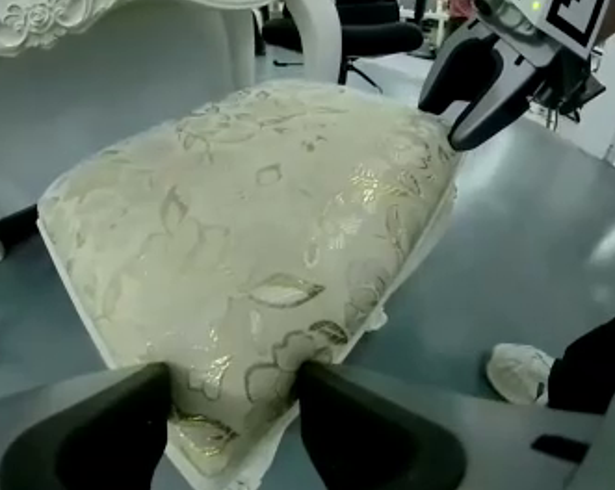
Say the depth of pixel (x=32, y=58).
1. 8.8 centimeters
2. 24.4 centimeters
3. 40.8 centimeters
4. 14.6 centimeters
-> 3
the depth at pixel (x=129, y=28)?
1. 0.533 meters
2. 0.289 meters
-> 1
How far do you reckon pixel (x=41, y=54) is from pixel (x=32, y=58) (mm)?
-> 27 millimeters.
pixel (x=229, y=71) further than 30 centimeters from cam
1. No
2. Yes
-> 2
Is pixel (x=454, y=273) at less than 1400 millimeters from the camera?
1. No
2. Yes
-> 2
